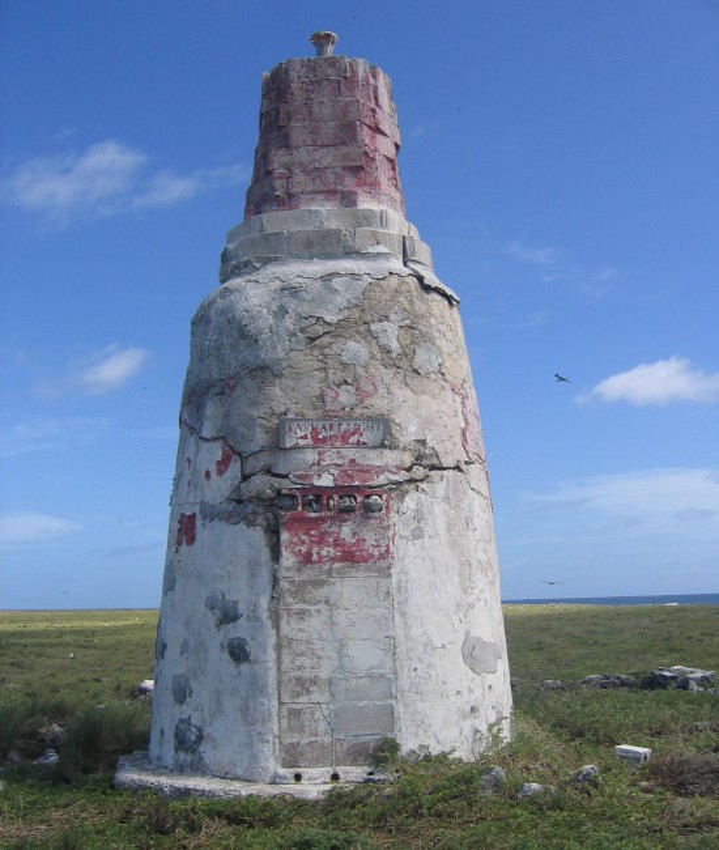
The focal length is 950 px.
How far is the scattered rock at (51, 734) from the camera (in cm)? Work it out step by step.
Endpoints: (39, 732), (64, 732)
Physical size ≈ 23.0 cm
Size in pixels = 64 − 39 = 25 px
Distance from the camera = focal length × physical size / size in pixels = 950 × 23.0 / 25 = 874.0 cm
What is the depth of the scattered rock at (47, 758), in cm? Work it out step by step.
Endpoints: (33, 762), (58, 762)
Physical size ≈ 21.1 cm
Size in pixels = 58 − 33 = 25 px
Distance from the camera = focal length × physical size / size in pixels = 950 × 21.1 / 25 = 801.8 cm
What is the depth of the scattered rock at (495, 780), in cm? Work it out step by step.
Endpoints: (493, 766), (493, 792)
Physical size ≈ 15.7 cm
Size in pixels = 792 − 766 = 26 px
Distance from the camera = focal length × physical size / size in pixels = 950 × 15.7 / 26 = 573.7 cm
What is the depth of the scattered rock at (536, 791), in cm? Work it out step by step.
Endpoints: (517, 791), (555, 789)
Physical size ≈ 22.3 cm
Size in pixels = √((555 − 517)² + (791 − 789)²) = 38 px
Distance from the camera = focal length × physical size / size in pixels = 950 × 22.3 / 38 = 557.5 cm
